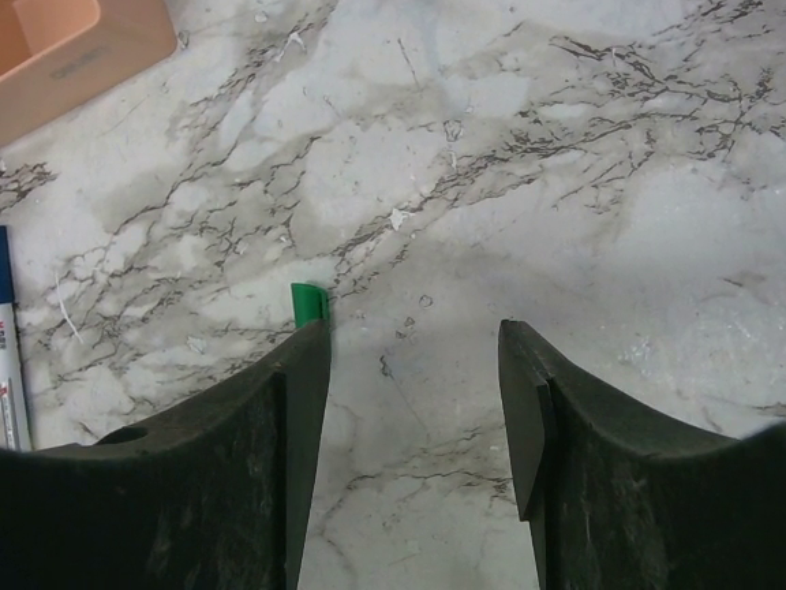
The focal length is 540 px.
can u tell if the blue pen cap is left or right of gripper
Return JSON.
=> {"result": "left"}
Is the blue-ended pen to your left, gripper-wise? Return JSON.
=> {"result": true}
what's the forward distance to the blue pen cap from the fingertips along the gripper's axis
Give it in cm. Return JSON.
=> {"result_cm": 9.2}
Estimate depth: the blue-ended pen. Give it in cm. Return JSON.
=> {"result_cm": 28.9}
